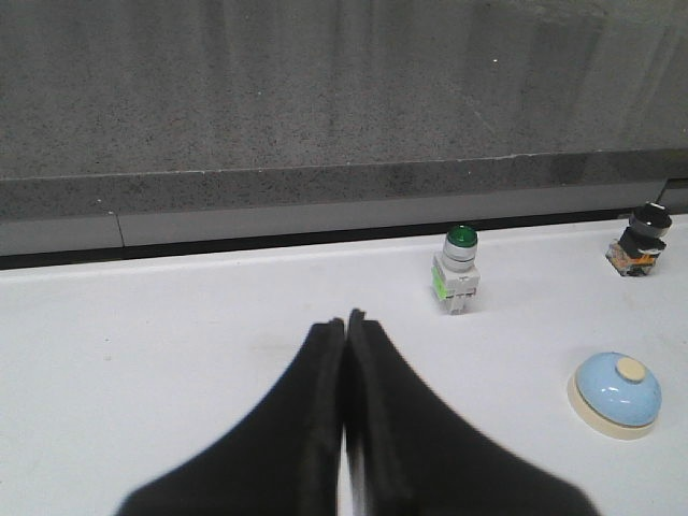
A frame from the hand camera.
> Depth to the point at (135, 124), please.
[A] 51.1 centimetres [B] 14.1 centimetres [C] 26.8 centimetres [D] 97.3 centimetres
[A] 51.1 centimetres
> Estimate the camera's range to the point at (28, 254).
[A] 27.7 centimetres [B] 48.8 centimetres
[B] 48.8 centimetres
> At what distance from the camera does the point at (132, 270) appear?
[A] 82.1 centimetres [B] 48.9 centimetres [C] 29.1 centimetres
[B] 48.9 centimetres
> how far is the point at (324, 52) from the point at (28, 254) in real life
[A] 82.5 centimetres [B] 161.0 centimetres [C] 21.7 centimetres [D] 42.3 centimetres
[D] 42.3 centimetres
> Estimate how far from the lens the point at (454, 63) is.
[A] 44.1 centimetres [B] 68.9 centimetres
[B] 68.9 centimetres
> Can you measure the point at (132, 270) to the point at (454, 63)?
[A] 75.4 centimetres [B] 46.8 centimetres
[B] 46.8 centimetres
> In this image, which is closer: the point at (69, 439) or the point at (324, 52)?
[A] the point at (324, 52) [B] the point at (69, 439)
[B] the point at (69, 439)
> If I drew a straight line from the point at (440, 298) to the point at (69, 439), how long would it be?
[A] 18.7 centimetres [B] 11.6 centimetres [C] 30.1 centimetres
[C] 30.1 centimetres
